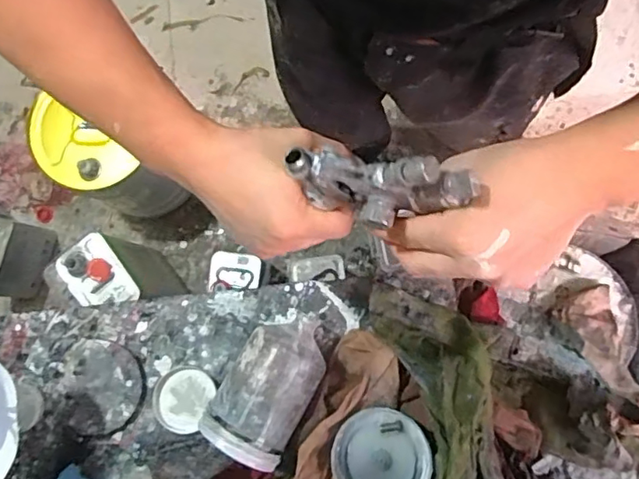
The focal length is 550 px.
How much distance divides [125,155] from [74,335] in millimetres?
510

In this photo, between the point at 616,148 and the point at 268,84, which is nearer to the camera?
the point at 616,148

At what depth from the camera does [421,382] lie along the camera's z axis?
56.7 cm

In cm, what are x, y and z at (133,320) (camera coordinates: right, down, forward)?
(-21.4, 9.2, 64.2)

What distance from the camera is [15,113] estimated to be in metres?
1.372

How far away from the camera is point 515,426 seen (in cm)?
58.0

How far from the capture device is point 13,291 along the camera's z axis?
4.039 ft

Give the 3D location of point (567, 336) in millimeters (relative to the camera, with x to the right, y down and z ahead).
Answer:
(400, 155, 910)

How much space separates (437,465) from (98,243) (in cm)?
74.7

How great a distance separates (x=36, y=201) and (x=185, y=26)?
1.849 ft

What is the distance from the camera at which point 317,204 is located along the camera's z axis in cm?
38.1

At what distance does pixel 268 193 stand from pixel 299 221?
1.09 inches

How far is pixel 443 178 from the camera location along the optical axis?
31.9 cm

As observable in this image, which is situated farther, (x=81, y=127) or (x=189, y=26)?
(x=189, y=26)

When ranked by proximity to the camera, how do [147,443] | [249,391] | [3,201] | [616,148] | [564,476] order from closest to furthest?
[616,148] < [249,391] < [147,443] < [564,476] < [3,201]

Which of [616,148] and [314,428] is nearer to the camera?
[616,148]

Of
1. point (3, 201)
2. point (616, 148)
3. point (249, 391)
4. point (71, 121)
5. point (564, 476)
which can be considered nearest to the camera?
point (616, 148)

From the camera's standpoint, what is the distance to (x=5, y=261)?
116.8 cm

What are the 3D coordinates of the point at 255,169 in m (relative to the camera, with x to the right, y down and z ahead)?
(-0.042, -0.048, 0.367)

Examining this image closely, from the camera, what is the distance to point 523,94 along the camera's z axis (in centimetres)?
61.9

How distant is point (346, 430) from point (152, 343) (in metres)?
0.236

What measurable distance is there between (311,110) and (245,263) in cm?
43.5

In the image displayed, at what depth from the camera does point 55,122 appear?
1.046 meters
